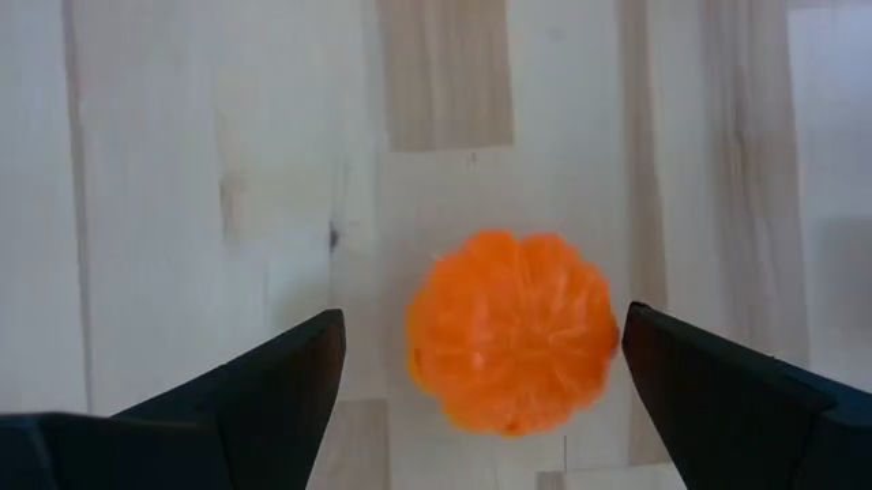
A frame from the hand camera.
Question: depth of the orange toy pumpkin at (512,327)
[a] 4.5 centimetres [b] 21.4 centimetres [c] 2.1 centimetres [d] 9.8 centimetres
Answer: [d] 9.8 centimetres

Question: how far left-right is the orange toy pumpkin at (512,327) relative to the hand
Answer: Right by 0.6 centimetres

